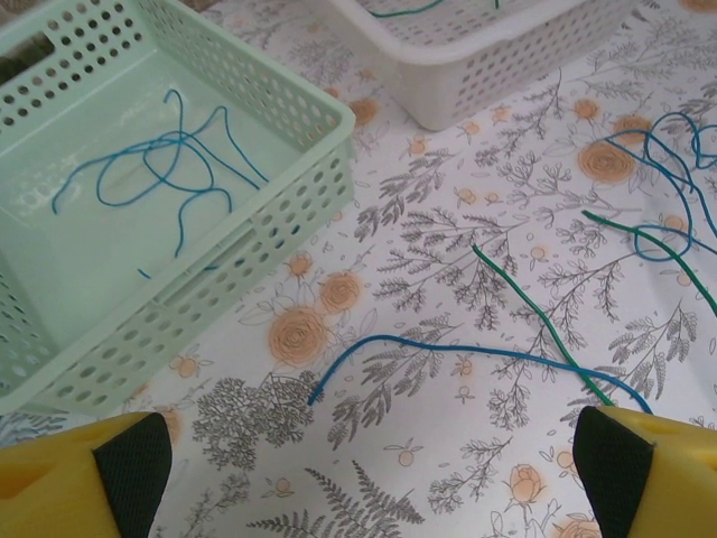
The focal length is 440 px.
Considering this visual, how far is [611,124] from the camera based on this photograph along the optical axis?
1.116ft

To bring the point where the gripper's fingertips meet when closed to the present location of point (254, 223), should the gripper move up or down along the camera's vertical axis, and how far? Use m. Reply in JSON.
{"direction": "up", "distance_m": 0.062}

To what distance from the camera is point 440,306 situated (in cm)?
29.0

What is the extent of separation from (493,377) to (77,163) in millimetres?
405

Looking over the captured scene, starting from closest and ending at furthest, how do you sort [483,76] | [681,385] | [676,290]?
[681,385] < [676,290] < [483,76]

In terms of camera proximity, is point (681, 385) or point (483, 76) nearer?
point (681, 385)

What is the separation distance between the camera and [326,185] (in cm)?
29.8

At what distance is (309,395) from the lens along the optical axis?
275mm

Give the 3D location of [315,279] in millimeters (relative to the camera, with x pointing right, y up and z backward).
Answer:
(-34, -7, -313)

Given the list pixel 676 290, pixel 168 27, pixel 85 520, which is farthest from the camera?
pixel 168 27

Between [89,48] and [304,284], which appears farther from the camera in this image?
[89,48]

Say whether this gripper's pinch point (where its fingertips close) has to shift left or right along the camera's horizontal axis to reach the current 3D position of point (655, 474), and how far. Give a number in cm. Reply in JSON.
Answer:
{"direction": "right", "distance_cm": 4.5}

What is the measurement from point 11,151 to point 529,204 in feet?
1.570

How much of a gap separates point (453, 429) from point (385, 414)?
0.132 ft

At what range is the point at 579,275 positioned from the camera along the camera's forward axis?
0.286 m

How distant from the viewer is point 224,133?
1.281 ft

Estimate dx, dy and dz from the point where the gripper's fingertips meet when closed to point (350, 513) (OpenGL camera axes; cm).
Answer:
(-0.9, -10.1, -14.7)

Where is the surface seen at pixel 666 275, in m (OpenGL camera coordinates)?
(0.196, -0.003, -0.278)

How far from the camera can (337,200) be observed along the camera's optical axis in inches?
12.69

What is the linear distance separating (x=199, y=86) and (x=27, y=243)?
20.8 cm

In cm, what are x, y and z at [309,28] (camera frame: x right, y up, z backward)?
(-5.5, 25.2, -45.3)

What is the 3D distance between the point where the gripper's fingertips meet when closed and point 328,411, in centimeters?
18.4

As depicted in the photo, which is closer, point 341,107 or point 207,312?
point 341,107

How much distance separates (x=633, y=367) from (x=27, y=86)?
0.549 meters

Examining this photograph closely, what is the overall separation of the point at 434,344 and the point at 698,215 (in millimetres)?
203

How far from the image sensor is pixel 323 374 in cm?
28.0

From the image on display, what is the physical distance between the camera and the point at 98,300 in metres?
0.327
